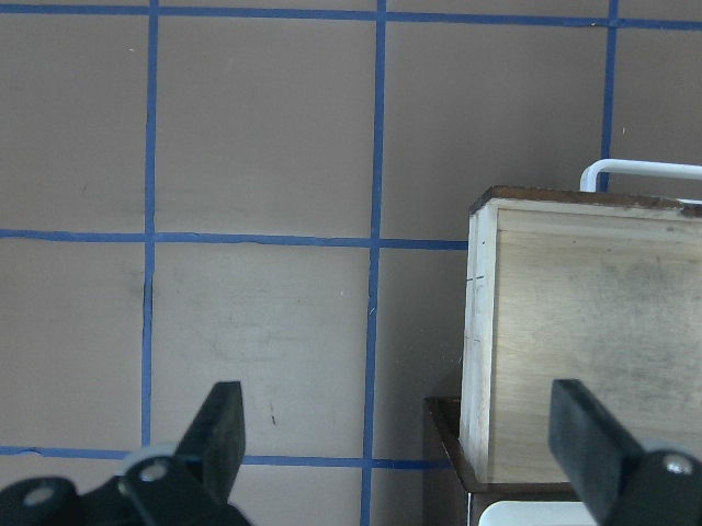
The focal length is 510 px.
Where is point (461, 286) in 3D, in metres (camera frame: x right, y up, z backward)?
(0.108, -0.026, -0.545)

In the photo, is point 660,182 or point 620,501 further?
point 660,182

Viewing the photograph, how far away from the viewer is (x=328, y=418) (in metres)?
0.548

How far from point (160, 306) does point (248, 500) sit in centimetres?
22.9

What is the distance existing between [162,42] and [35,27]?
136 millimetres

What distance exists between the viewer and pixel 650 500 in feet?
0.276

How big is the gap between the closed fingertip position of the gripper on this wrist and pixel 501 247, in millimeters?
302

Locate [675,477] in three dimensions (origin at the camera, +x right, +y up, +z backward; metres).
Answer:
(0.057, -0.039, -0.093)

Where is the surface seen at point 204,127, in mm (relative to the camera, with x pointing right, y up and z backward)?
(-164, 142, -541)

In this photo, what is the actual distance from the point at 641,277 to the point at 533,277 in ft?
0.300

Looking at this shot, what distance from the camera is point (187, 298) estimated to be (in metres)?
0.546

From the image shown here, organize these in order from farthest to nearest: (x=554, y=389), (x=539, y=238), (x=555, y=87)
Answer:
(x=555, y=87) > (x=539, y=238) > (x=554, y=389)

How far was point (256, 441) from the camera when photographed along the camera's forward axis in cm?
54.9

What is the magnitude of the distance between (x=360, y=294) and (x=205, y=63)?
0.293 meters

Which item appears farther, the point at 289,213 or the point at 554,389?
the point at 289,213

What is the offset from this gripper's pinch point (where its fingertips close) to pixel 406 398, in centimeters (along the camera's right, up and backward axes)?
(3.8, -10.7, -38.9)

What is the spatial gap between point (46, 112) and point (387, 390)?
0.467 m

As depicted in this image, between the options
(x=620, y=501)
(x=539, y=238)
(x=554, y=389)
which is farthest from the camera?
(x=539, y=238)

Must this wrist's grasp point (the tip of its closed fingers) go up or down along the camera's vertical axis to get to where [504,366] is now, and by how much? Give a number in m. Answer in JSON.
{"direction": "down", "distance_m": 0.048}

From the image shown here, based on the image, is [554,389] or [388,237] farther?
[388,237]

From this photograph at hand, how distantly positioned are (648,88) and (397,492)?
507 mm

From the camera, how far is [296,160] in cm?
54.2

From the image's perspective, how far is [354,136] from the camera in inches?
21.31

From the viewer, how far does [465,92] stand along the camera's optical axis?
1.772 ft

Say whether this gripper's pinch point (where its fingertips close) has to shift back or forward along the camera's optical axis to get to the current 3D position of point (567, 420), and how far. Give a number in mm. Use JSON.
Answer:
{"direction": "back", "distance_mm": 29}

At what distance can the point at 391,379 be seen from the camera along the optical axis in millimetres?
547

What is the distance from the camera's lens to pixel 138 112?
0.540m
